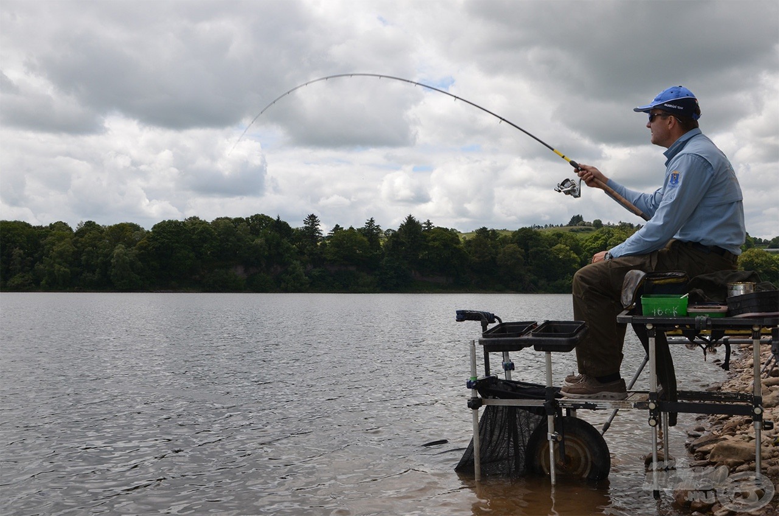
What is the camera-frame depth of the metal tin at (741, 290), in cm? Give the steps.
Edge pixels: (727, 290), (755, 287)
Physical span across the view ≈ 21.1 cm
Apparent span = √((755 - 727)² + (290 - 287)²) = 28 px
Focal length ≈ 700 px
Distance = focal length × physical span / apparent span = 700 × 21.1 / 28 = 527.5 cm
